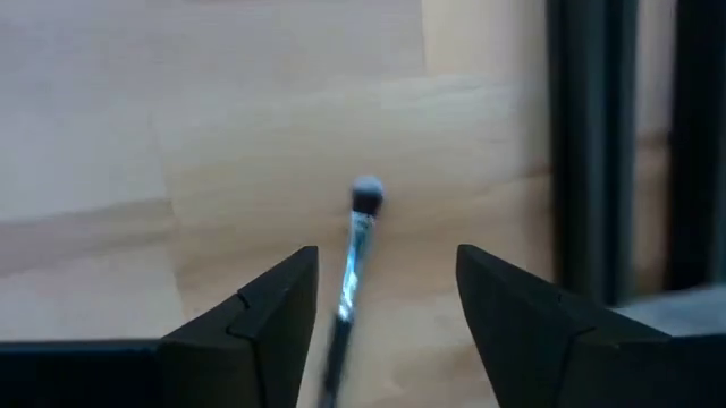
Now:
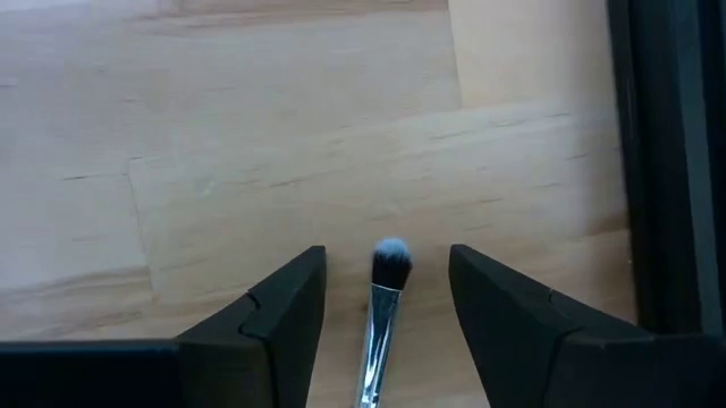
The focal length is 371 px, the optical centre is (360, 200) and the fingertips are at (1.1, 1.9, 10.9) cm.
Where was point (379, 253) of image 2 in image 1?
[358, 189]
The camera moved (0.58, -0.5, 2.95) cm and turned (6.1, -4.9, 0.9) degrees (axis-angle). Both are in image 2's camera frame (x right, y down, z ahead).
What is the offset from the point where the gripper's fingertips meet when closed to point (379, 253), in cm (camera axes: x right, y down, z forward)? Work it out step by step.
Match in image 1: (358, 189)
Lens distortion: small
Corrected for the turn = (358, 189) rotated by (-6.1, 4.9, -0.9) degrees = (390, 228)
Disparity in y = 228 − 253 = -25 px
Pixels from centre = 228 − 200 = 28 px
Depth = (focal length × move down − pixels from centre × move ahead) / disparity = (371 × (-0.5) − 28 × 2.95) / (-25) = (-185.5 − 82.6) / (-25) = -268.1 / (-25) = 10.7 cm
Right of the camera = (x − centre x) × depth / focal length = (379 − 360) × 10.7 / 371 = 0.5 cm
Down from the camera = (y − centre y) × depth / focal length = (253 − 200) × 10.7 / 371 = 1.5 cm
Offset = (right, down, depth) − fingertips = (0.5, 1.5, 10.7) − (1.1, 1.9, 10.9) = (-0.6, -0.4, -0.2) cm
Between the fingers? yes
